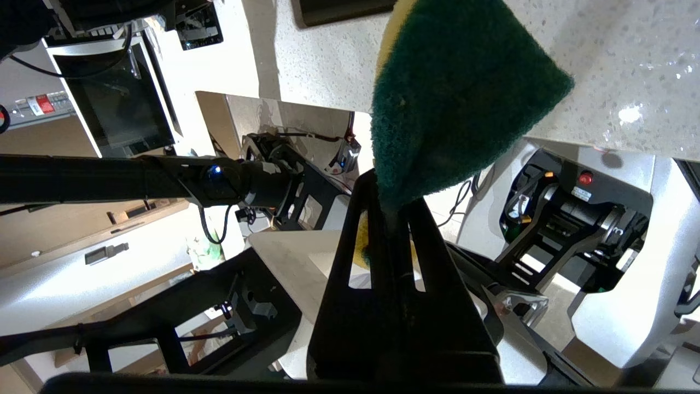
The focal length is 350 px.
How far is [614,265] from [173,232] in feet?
11.097

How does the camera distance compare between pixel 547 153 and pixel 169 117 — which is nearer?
pixel 547 153

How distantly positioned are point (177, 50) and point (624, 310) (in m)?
1.374

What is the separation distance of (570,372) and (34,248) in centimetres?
368.3

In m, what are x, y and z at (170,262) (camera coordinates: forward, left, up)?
(3.264, 1.689, -0.608)

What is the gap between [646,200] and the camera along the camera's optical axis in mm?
741

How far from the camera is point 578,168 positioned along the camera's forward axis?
82.7 centimetres

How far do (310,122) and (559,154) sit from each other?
5.721ft

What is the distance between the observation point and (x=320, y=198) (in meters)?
0.629

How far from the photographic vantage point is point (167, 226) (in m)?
3.284

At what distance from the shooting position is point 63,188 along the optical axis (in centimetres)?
42.8

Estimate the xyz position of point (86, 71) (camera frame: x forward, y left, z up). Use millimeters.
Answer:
(1108, 844, 400)

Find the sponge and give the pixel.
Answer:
(460,93)

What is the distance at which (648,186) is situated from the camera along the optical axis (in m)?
0.723

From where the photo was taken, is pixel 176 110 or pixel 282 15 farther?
pixel 176 110

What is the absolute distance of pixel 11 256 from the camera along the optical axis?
270.8 centimetres

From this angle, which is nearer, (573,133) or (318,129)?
(573,133)

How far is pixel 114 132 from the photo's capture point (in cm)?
125.3
